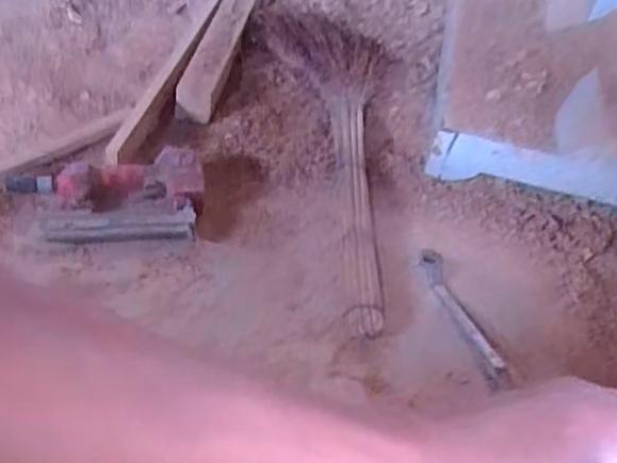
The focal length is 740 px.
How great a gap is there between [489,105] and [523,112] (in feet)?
0.175

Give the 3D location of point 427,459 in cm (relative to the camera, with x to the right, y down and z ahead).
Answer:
(4.6, 9.0, 29.3)

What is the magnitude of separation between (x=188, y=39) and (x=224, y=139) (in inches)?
7.99

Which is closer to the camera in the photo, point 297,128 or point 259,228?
point 259,228

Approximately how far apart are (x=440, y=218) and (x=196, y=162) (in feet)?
1.246

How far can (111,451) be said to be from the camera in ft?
0.883

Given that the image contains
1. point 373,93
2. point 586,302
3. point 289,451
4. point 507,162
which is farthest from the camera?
point 373,93

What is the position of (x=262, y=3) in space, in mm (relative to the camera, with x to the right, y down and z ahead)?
(-100, -462, 1543)

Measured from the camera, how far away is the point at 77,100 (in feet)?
4.310

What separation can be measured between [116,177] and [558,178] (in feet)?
2.202

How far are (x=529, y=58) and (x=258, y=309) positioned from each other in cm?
71.4

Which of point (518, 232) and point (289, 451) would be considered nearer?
point (289, 451)

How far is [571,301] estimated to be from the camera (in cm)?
107.8

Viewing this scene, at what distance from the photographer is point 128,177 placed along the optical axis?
3.522 feet

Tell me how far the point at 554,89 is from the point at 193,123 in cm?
57.8

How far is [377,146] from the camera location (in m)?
1.223

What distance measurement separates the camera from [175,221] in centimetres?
101.6

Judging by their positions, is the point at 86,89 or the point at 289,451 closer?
the point at 289,451

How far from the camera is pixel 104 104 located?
4.247 ft

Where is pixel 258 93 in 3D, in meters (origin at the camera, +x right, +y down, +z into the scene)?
(-0.094, -0.245, 1.334)

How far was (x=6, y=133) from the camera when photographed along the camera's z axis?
119.9 centimetres

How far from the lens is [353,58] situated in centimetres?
137.2

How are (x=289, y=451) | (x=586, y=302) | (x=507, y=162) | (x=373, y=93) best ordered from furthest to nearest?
(x=373, y=93) → (x=507, y=162) → (x=586, y=302) → (x=289, y=451)
